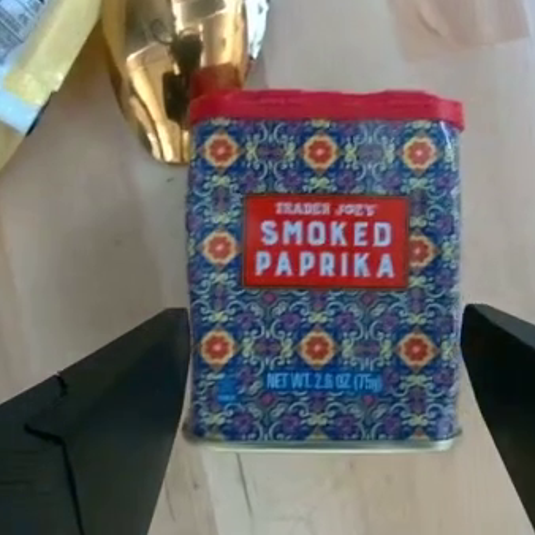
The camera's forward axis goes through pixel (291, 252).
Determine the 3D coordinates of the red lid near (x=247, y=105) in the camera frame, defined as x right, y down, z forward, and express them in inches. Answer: (-0.4, -1.2, 4.4)
